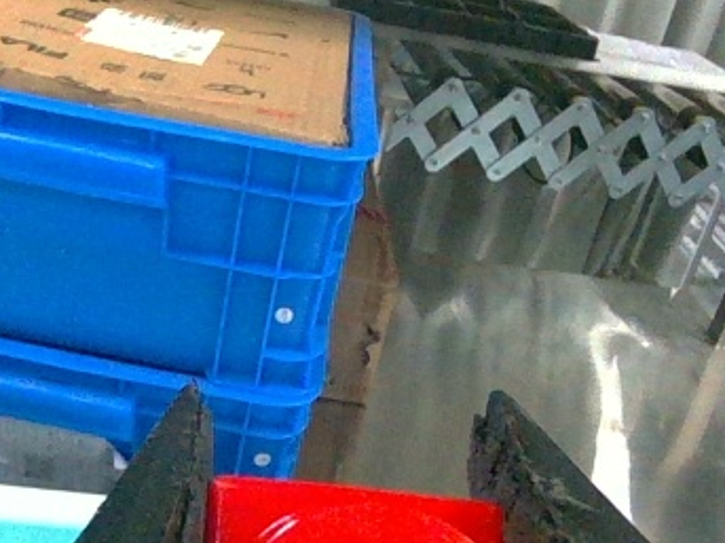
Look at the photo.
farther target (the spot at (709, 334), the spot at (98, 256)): spot at (709, 334)
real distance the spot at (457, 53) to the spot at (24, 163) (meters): 1.16
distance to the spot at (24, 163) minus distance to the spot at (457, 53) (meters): -1.06
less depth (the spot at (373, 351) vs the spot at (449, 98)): spot at (373, 351)
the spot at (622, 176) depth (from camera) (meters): 1.50
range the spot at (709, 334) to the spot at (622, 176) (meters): 0.29
